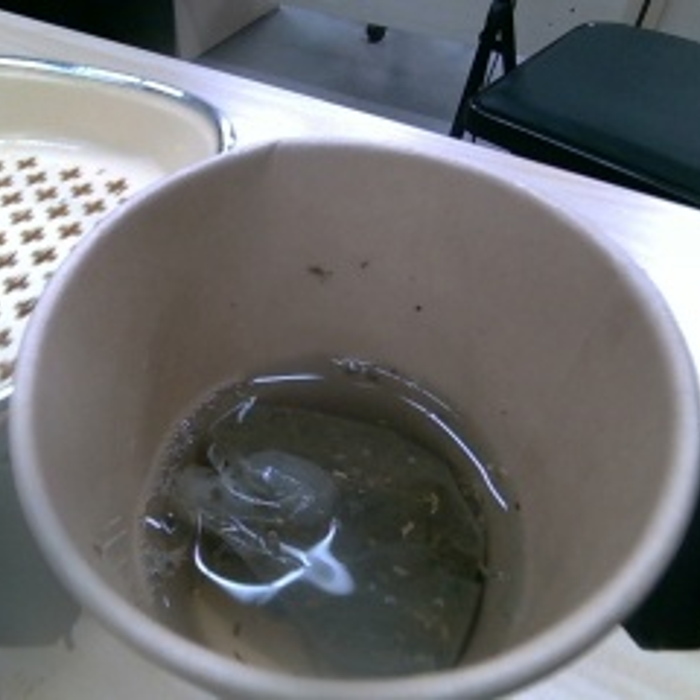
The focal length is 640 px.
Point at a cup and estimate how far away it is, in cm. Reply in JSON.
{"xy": [313, 249], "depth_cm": 10.7}
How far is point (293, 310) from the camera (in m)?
0.119
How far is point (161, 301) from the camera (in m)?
0.096
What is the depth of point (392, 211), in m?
0.097
